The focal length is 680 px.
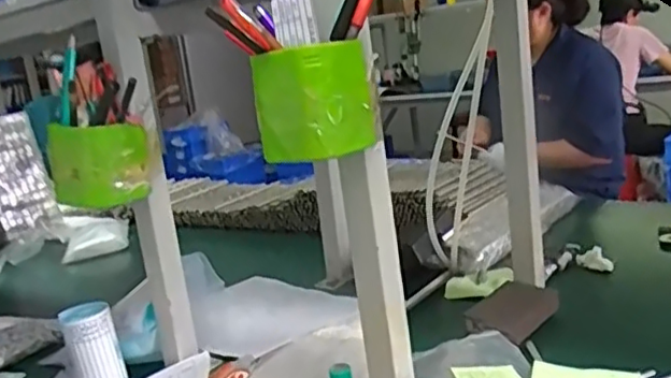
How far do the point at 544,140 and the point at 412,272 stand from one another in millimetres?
1100

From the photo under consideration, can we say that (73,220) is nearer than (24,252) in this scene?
No

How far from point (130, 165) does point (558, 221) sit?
81.9cm

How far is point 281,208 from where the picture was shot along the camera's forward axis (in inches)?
57.42

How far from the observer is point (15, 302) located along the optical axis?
4.732 ft

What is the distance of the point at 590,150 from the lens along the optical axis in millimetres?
1868

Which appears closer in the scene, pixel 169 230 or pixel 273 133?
pixel 273 133

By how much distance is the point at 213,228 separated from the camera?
64.67 inches

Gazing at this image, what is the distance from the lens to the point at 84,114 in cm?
72.7

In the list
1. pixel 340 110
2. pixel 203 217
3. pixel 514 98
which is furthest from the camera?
pixel 203 217

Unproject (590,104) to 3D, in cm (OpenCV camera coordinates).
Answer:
(70.4, -23.3, 187.9)

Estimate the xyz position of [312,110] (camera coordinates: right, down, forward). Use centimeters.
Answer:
(-1.6, -5.6, 48.7)

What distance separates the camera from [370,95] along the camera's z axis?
546 millimetres

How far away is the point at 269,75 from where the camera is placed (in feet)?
1.649

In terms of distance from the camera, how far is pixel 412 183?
4.263 feet

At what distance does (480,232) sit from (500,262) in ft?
0.243

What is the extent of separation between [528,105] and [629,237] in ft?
1.233

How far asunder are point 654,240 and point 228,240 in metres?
0.936

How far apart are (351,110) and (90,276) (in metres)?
1.173

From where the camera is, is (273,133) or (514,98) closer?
(273,133)

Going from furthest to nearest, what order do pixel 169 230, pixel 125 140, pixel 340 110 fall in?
1. pixel 169 230
2. pixel 125 140
3. pixel 340 110

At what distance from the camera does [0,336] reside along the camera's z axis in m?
0.959

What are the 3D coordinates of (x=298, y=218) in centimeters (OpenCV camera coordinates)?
(-7.8, 6.2, 143.5)
